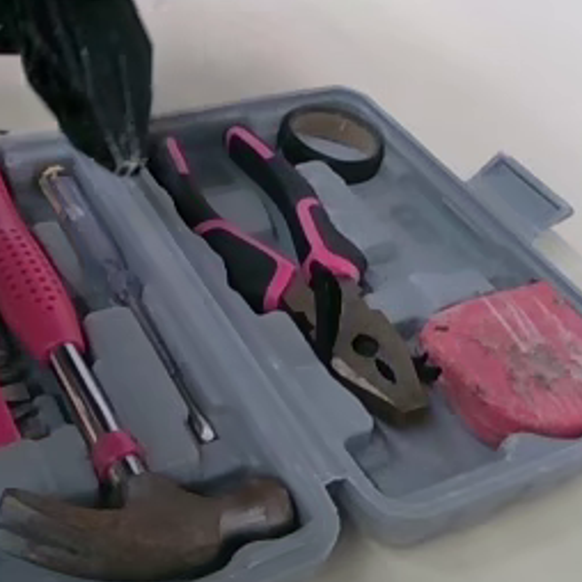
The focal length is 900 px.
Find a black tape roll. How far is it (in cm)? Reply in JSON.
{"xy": [333, 124], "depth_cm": 37.6}
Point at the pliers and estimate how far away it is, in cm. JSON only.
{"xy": [354, 337], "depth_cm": 28.0}
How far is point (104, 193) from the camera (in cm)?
32.6
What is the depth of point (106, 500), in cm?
23.3
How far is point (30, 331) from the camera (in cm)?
27.0
